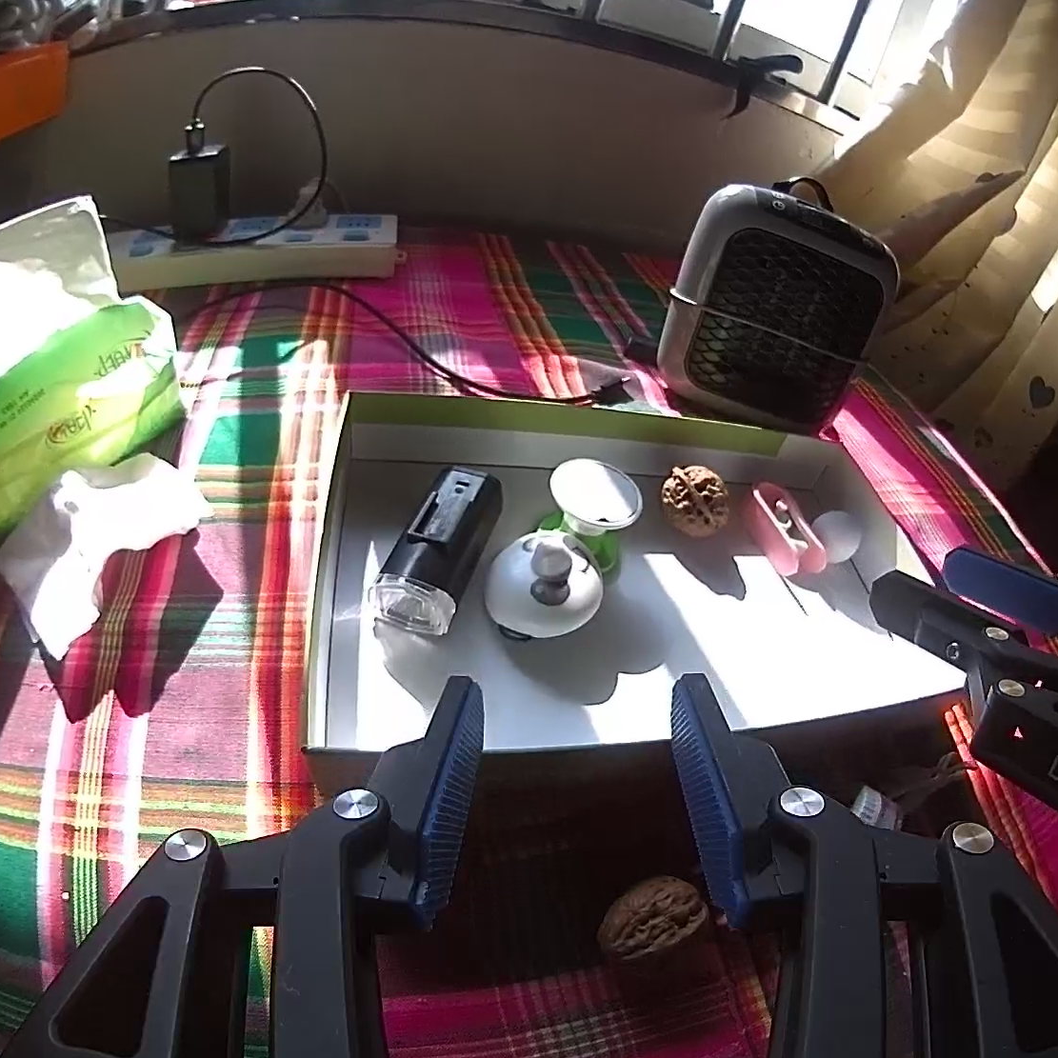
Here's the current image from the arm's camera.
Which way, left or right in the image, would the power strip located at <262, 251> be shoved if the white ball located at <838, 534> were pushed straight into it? left
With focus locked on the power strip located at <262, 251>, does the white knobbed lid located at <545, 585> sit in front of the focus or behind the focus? in front of the focus
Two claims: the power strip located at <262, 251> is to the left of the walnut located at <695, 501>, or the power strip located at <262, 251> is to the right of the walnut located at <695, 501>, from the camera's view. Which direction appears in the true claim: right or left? left
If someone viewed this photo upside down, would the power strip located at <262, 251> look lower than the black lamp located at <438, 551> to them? yes
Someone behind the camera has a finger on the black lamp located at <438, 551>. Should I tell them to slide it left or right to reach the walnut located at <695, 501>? right
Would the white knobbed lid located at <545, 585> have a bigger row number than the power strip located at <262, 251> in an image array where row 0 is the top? yes
